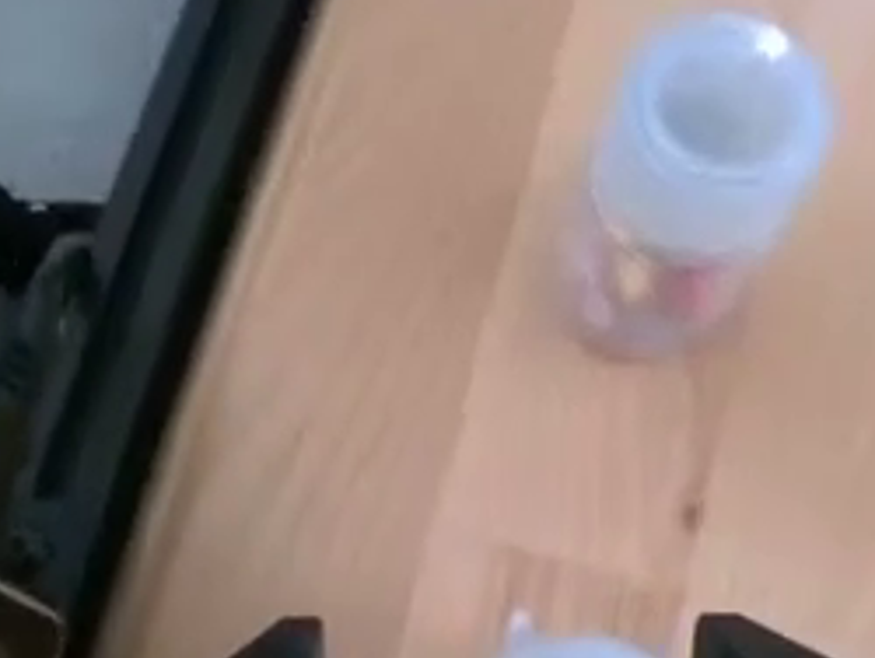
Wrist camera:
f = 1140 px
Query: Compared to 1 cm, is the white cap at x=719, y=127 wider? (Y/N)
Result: Y.
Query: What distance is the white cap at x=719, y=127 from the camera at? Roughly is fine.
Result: Judging by eye, the white cap at x=719, y=127 is 16 cm from the camera.
